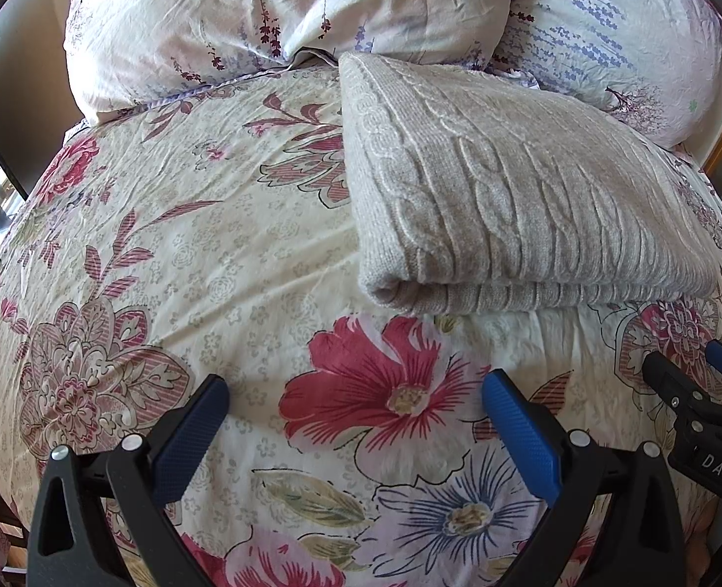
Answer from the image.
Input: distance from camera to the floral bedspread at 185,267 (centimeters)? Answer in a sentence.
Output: The scene depth at the floral bedspread at 185,267 is 12.9 centimetres.
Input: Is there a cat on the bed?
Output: No, there is no cat on the bed.
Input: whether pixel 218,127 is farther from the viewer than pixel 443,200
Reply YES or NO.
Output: YES
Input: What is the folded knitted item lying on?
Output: It is lying on a bed covered with a floral bedspread.
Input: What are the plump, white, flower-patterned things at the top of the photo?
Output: They are pillows.
